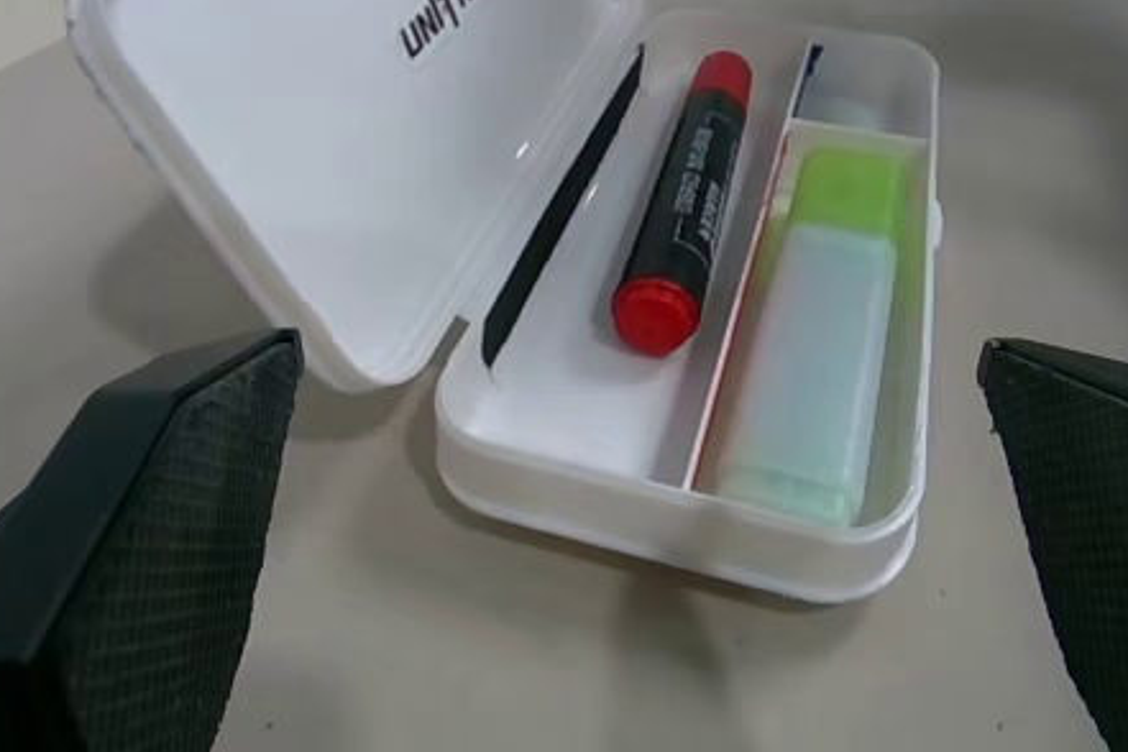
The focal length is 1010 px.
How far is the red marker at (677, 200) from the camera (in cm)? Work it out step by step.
Physical size ≈ 1.8 cm
Opposite edges: (650, 194), (725, 212)
Apparent size = √((725 - 650)² + (212 - 194)²) = 77 px
Distance = focal length × physical size / apparent size = 1010 × 1.8 / 77 = 23.6 cm
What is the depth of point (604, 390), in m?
0.208
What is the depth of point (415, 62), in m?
0.216
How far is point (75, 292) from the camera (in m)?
0.228
